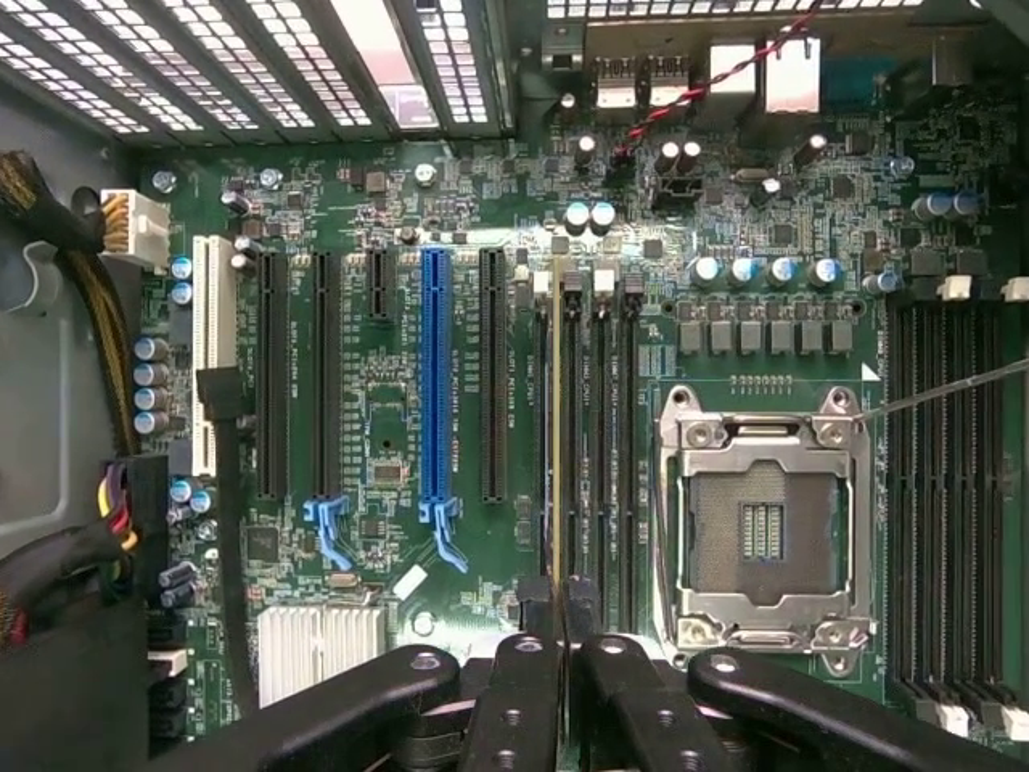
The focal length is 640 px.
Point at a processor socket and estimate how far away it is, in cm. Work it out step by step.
Position in the image: (764, 523)
Edges: (656, 530), (870, 532)
Size in the image = √((870 - 656)² + (532 - 530)²) = 214 px
Real size ≈ 7.6 cm
Depth = focal length × real size / size in the image = 640 × 7.6 / 214 = 22.7 cm
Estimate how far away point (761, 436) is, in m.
0.223
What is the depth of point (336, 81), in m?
0.191
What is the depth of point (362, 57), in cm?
17.9
